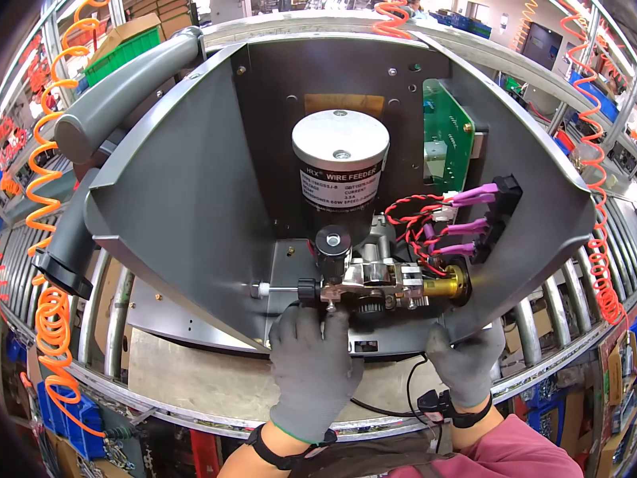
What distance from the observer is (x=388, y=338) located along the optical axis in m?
0.25

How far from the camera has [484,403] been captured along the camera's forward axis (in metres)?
0.20

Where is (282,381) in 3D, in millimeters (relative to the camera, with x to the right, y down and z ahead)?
(-38, 142, 213)

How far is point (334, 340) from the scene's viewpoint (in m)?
0.21

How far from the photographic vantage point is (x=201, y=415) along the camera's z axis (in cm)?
33.2

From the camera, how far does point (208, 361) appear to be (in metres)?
0.39

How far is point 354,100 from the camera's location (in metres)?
0.16

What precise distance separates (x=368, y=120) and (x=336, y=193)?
5.6 cm

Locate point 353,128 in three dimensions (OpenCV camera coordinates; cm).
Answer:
(2.2, -7.0, 14.4)

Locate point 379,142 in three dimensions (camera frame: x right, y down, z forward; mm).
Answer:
(36, -58, 135)

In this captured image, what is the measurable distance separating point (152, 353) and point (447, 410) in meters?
0.55

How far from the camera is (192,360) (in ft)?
1.29

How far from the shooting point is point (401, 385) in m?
0.35

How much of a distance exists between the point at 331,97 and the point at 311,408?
0.885ft

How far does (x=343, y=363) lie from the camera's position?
208 millimetres
